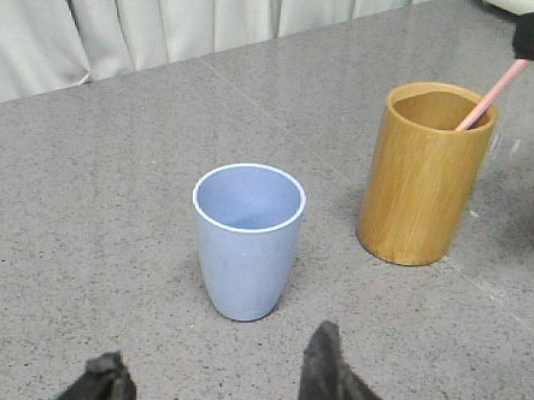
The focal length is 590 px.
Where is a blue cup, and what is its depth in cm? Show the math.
Pixel: (247, 204)
Opposite edges: (245, 163), (261, 317)
Size in the image = sqrt((261 - 245)^2 + (317 - 163)^2) = 155 px
Real size: about 11.9 cm
Distance from the camera = focal length * real size / size in the image = 590 * 11.9 / 155 = 45.3 cm
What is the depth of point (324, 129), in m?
0.68
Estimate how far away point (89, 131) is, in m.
0.67
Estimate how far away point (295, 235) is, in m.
0.41
